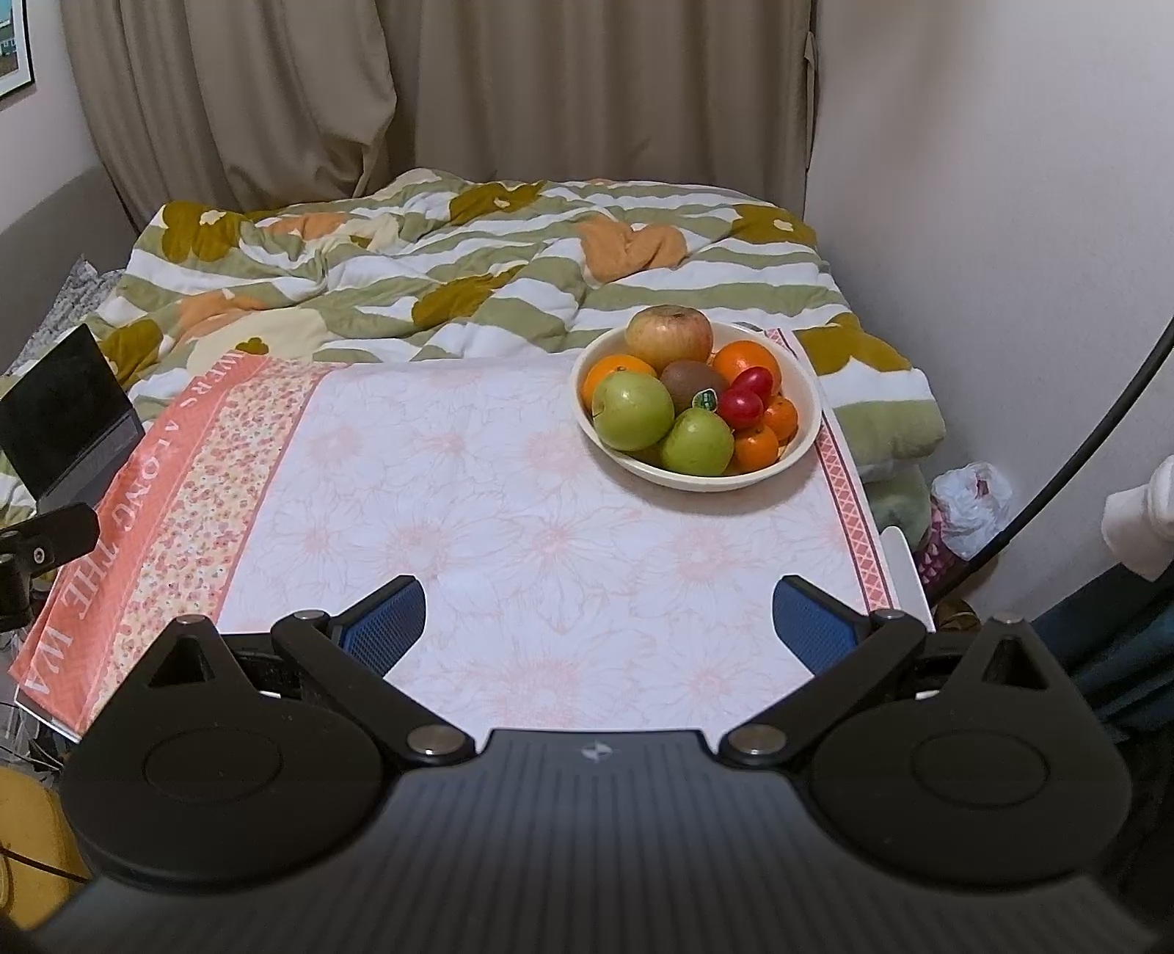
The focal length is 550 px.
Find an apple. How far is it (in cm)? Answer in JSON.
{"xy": [633, 412], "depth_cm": 35.8}
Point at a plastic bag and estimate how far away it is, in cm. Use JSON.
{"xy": [976, 494], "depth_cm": 70.9}
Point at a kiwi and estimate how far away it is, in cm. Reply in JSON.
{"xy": [687, 379], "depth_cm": 39.6}
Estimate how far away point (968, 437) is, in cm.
78.4
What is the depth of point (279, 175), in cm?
119.7
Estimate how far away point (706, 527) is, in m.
0.377
